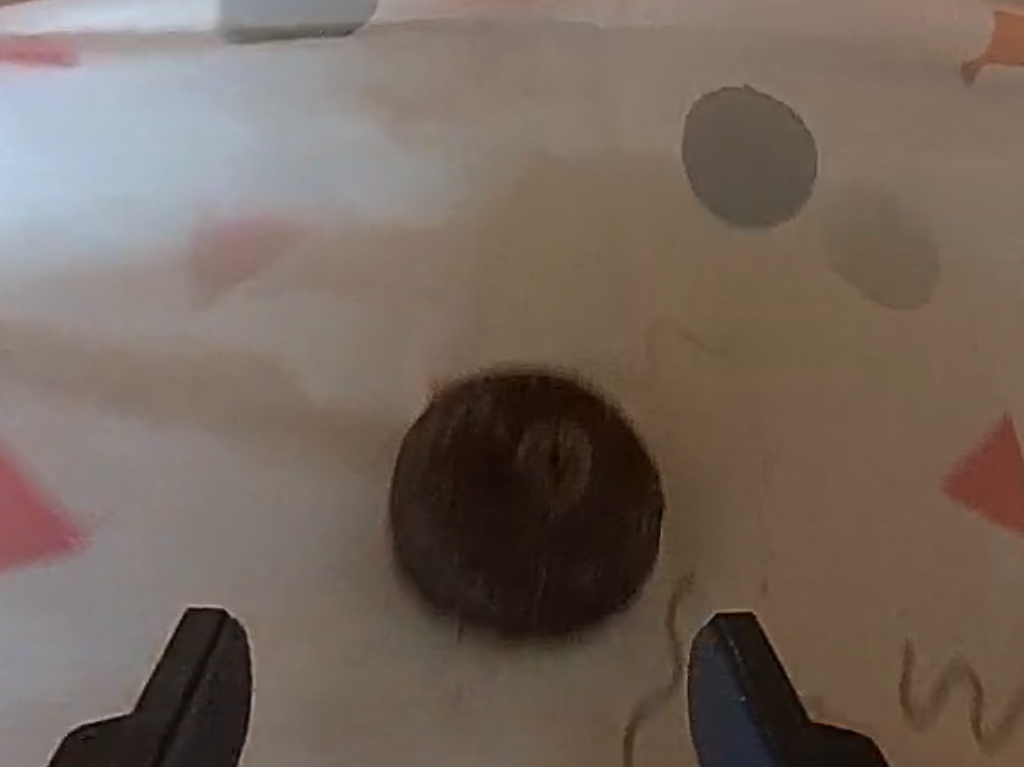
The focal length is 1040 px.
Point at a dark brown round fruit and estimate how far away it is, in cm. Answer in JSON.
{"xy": [524, 497], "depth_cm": 15.0}
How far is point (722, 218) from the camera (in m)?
0.206
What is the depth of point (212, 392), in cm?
17.3
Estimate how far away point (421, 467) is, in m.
0.153
